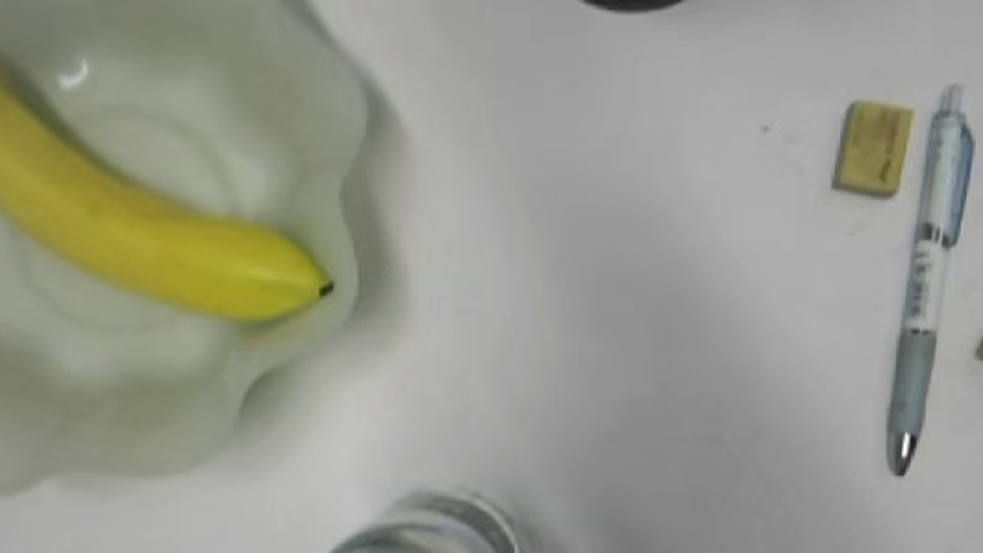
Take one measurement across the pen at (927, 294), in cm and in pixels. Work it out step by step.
Real span ≈ 14.4 cm
Edges: (901, 473), (959, 87)
Span in the image = √((959 − 901)² + (473 − 87)²) = 390 px
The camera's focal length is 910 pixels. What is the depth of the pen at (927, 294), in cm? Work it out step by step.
Depth = focal length × real span ÷ span in the image = 910 × 14.4 ÷ 390 = 33.6 cm
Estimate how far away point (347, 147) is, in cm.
31.1
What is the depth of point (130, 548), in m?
0.357
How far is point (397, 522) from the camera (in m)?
0.262
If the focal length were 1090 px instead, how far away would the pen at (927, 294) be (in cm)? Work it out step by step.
Depth = focal length × real span ÷ span in the image = 1090 × 14.4 ÷ 390 = 40.2 cm
